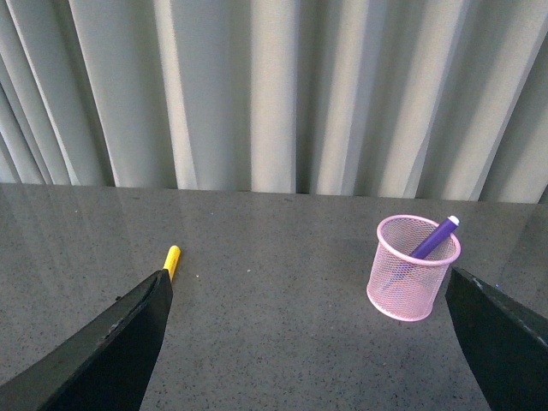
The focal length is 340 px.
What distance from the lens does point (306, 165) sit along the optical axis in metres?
0.681

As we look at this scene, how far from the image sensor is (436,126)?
2.024ft

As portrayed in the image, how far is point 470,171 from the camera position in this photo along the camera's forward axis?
642 mm

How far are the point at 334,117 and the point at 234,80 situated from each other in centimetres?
18.5

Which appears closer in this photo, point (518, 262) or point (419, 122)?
point (518, 262)

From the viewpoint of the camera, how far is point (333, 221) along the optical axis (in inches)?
23.49

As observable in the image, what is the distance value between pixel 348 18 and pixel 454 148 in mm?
318

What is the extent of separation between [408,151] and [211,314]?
0.441 meters

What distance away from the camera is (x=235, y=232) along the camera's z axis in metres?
0.555

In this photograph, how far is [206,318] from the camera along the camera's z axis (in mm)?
402

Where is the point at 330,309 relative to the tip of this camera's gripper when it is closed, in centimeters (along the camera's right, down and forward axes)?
(6.1, 10.0, 31.7)

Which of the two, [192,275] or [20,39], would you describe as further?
[20,39]

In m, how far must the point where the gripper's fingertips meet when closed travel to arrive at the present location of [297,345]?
0.300

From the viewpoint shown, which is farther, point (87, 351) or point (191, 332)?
point (191, 332)

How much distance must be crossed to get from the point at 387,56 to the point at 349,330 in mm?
446

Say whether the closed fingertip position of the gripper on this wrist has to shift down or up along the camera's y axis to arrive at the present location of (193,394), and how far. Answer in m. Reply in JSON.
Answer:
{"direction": "down", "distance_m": 0.154}

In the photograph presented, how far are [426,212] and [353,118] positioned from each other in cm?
22.4

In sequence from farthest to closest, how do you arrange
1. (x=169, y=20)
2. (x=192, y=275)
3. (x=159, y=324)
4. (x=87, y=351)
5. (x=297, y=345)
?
(x=169, y=20)
(x=192, y=275)
(x=297, y=345)
(x=159, y=324)
(x=87, y=351)

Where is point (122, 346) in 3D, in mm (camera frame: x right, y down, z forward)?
(-33, 29, 73)

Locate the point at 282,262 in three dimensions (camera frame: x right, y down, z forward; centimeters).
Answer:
(1.3, 7.5, 49.3)

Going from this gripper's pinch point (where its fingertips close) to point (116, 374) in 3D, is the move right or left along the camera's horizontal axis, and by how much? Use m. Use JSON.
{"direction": "left", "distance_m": 0.042}

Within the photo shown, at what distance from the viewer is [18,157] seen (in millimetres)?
643

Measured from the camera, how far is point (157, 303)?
3.50 inches

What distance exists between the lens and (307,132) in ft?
2.120

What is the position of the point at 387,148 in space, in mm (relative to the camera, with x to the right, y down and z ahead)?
(213, -117, 642)

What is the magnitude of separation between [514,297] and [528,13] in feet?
1.333

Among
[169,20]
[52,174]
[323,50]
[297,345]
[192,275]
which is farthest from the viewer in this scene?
[52,174]
